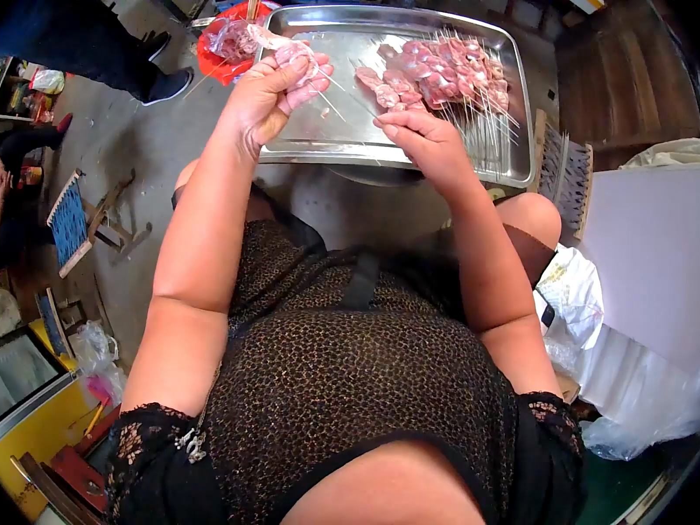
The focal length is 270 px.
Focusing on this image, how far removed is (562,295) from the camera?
1.728 ft

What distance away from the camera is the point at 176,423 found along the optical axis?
0.144 m

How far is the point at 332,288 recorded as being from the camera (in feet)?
1.187

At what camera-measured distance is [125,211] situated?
74.9 centimetres

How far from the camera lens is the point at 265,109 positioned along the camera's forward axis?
0.235m

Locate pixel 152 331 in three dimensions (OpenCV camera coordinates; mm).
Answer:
(-195, 71, 208)

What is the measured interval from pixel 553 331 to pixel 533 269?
42.0 centimetres

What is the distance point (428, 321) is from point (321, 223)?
24.01 inches

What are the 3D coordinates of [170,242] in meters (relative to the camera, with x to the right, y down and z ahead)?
(-0.190, -0.020, 0.238)

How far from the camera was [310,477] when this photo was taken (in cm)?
13.0

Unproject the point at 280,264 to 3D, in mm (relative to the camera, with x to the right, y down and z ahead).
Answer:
(-99, 3, 374)

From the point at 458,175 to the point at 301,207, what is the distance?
599 millimetres

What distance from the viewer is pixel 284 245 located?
392mm

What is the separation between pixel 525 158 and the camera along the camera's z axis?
1.265 feet

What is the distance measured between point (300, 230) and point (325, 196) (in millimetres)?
311

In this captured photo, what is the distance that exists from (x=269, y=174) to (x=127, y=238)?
0.656 metres

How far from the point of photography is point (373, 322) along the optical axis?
23.5 centimetres

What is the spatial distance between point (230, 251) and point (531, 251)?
39.4 centimetres
